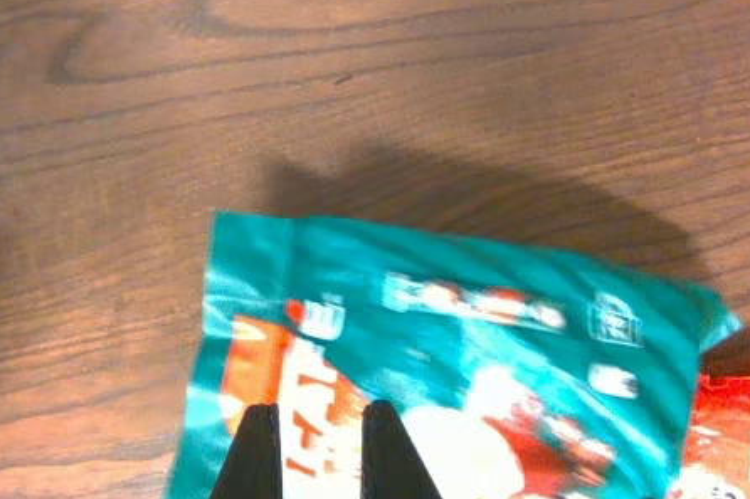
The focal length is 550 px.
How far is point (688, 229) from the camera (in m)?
0.268
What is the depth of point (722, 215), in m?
0.266
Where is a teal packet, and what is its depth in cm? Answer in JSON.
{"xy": [528, 346], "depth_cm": 21.7}
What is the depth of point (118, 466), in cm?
30.4
